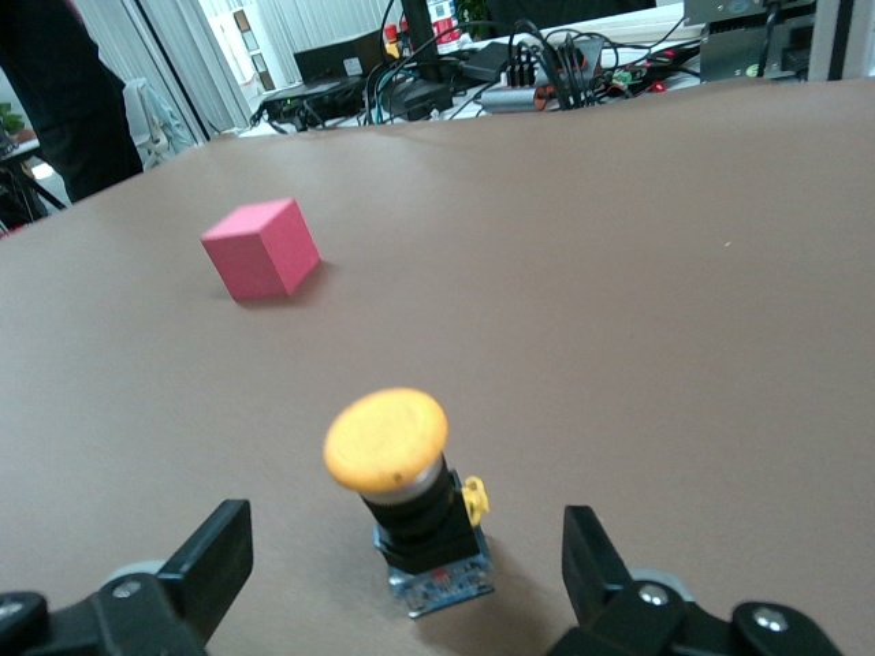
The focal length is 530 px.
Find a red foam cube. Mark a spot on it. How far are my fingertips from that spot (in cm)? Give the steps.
Where the fingertips would meet: at (408, 534), depth ~ 16.4 cm
Red foam cube: at (263, 252), depth ~ 40.7 cm
Ahead = object depth - fingertip depth = 40.7 - 16.4 = 24.3 cm
Right of the fingertips ~ -12.7 cm
Down from the fingertips ~ -12.5 cm
Straight-line distance = sqrt(ahead**2 + right**2 + down**2) = sqrt(24.3**2 + (-12.7)**2 + (-12.5)**2) = 30.1 cm
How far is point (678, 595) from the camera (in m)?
0.105
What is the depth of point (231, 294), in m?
0.447
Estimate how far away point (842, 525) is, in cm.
17.6
